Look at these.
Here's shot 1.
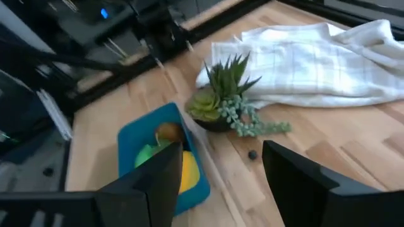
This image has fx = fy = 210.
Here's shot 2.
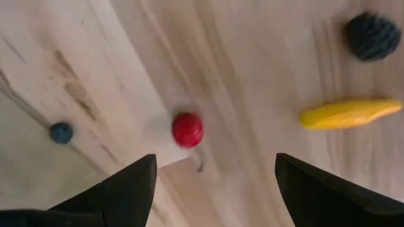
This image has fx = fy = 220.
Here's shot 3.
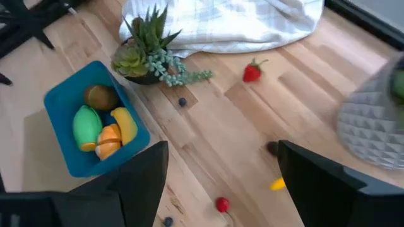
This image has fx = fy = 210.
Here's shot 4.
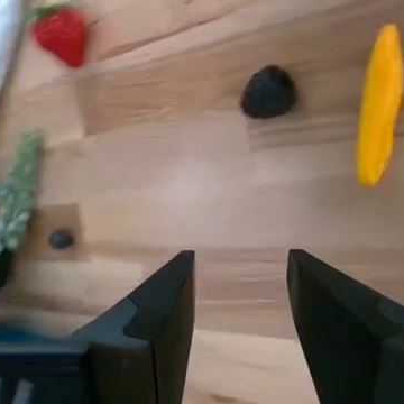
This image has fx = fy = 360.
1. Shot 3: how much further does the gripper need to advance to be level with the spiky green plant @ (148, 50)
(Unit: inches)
10.8
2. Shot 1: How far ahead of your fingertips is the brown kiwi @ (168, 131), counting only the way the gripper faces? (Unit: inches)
9.5
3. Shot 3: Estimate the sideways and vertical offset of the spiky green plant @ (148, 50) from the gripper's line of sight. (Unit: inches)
left: 4.4 and up: 1.4
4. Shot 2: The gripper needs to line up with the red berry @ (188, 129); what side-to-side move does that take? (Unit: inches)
left: 0.7
